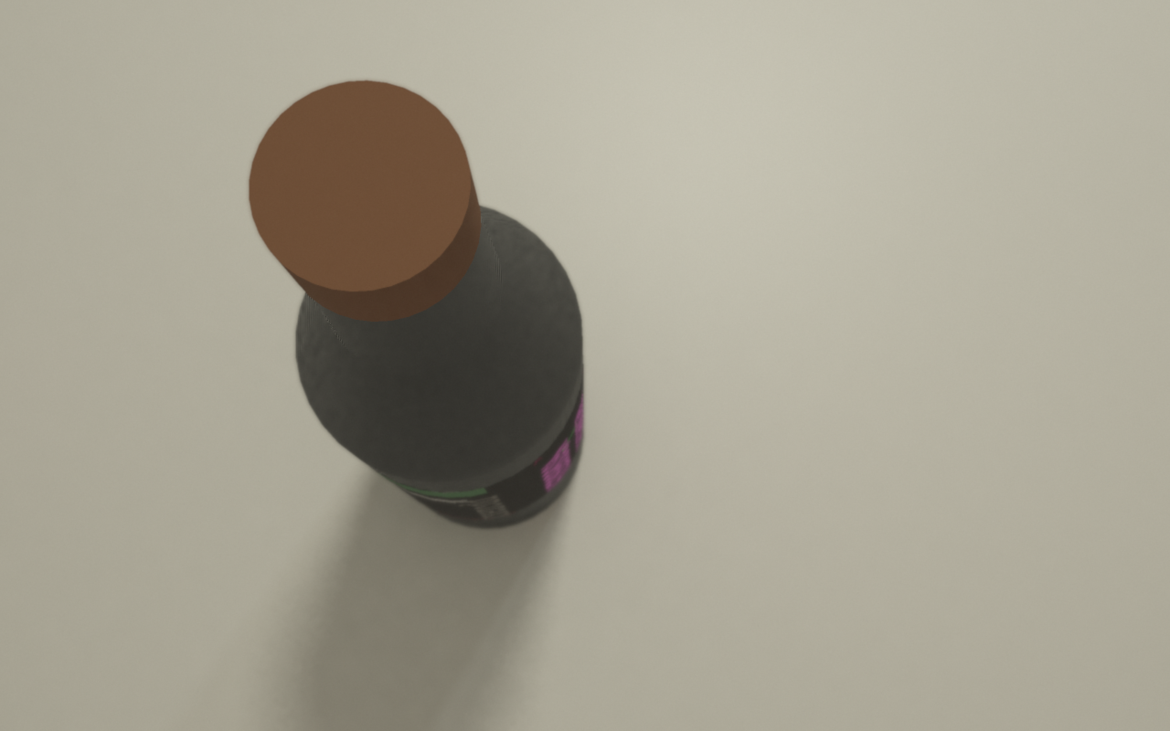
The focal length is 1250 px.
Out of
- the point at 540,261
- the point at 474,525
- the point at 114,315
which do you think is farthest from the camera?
the point at 114,315

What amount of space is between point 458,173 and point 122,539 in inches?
10.47

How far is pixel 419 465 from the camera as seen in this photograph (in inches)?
9.74

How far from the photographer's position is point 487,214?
24.6 cm

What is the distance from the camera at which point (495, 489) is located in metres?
0.285

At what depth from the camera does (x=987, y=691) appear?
378 millimetres

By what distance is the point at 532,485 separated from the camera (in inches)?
12.30

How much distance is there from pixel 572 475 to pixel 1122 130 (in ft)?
0.711

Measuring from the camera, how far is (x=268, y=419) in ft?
1.296

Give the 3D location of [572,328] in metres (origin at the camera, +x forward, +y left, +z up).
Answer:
(0.253, 0.003, 0.008)

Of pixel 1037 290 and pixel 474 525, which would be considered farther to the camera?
pixel 1037 290

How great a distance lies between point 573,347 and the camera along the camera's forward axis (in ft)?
0.832

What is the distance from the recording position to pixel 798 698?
378 millimetres

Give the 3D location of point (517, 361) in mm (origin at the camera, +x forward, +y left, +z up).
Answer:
(232, 12, 1)

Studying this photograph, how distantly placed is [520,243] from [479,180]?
0.175m

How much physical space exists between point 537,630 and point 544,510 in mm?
37

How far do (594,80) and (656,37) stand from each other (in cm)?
2.6

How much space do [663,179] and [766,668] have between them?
0.160 m

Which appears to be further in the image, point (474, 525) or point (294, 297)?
point (294, 297)

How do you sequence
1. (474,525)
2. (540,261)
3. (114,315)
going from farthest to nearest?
(114,315) > (474,525) > (540,261)

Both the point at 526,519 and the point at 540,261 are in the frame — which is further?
the point at 526,519

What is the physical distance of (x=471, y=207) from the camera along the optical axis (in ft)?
0.560

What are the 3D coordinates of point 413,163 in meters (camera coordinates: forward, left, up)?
(0.168, 0.023, 0.027)
